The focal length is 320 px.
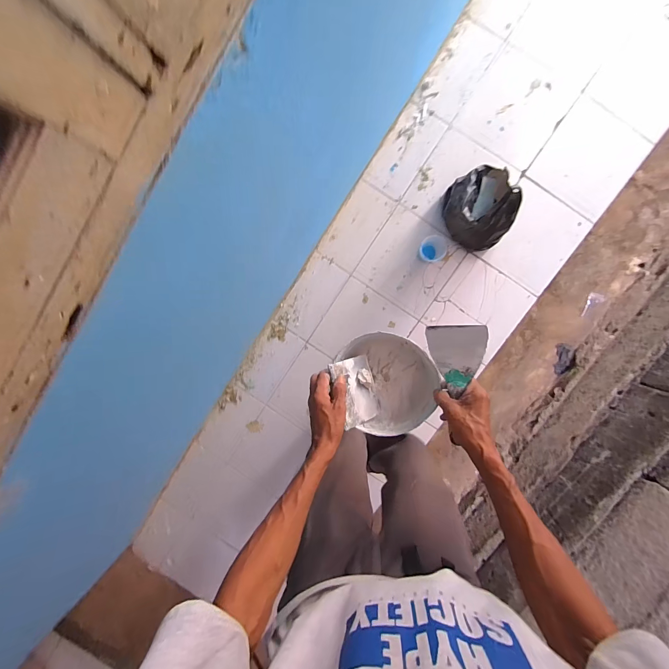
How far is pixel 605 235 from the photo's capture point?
47.62 inches

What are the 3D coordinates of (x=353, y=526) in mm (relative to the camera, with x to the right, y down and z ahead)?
(35, 351, 588)

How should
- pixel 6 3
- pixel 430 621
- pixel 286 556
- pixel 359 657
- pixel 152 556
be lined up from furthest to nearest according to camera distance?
pixel 152 556 → pixel 286 556 → pixel 430 621 → pixel 359 657 → pixel 6 3

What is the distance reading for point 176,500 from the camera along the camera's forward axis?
1.48 metres

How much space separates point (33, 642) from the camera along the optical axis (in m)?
1.07

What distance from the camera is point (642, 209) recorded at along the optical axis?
3.846ft

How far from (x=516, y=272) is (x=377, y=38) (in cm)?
92.2

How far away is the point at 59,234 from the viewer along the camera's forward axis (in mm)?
279

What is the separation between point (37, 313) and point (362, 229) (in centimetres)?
107.3

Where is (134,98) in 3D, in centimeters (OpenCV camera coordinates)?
(-16.6, -19.6, 26.6)

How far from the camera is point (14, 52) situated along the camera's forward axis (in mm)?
185

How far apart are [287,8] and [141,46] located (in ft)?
3.31

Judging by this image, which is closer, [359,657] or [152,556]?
[359,657]

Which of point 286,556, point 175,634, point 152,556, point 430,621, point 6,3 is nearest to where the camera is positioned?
point 6,3

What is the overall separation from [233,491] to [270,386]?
0.56 m

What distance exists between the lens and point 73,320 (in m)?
0.35

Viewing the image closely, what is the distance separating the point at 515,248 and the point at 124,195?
1251 mm

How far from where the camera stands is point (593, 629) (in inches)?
13.17

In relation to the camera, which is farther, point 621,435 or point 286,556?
point 621,435

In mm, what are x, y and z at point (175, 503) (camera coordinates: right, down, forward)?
(-733, 781, 1482)

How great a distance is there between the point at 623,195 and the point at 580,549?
121.1 centimetres

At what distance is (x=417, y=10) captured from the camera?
1.02 meters

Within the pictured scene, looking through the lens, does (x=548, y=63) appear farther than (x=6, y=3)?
Yes
